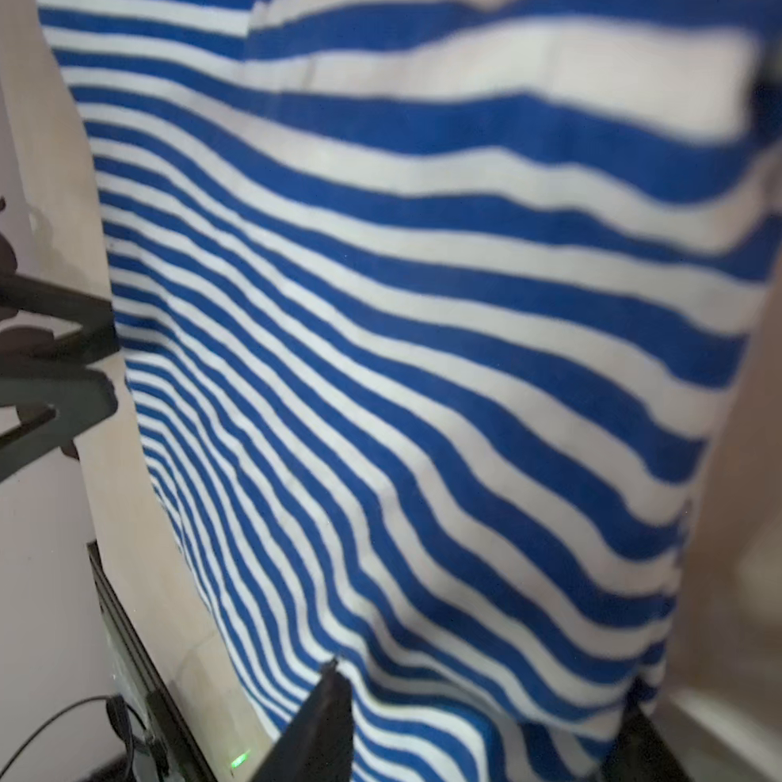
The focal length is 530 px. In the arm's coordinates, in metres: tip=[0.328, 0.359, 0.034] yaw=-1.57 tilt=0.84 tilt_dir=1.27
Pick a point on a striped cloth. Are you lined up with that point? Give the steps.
Striped cloth: at (451, 185)
Where the gripper would land if it went straight down: (463, 695)
Error right in the picture ≈ 0.010 m (measured parallel to the ground, though from here the point appears left of the landing spot)
Error up in the picture ≈ 0.079 m
Picture right, in the arm's axes = (cos(yaw), sin(yaw)) = (cos(-1.57), sin(-1.57)) = (0.001, -1.000)
Picture up, in the arm's axes = (-sin(yaw), cos(yaw)) = (1.000, 0.001)
Move = error right * picture right + error up * picture up = 0.010 * (0.001, -1.000) + 0.079 * (1.000, 0.001) = (0.079, -0.010) m
Target = tip + move = (0.328, 0.359) + (0.079, -0.010) = (0.407, 0.349) m
Distance to move = sqrt(0.079^2 + (-0.010)^2) = 0.080 m
Lined up (within 0.02 m)? 0.080 >= 0.02, so no
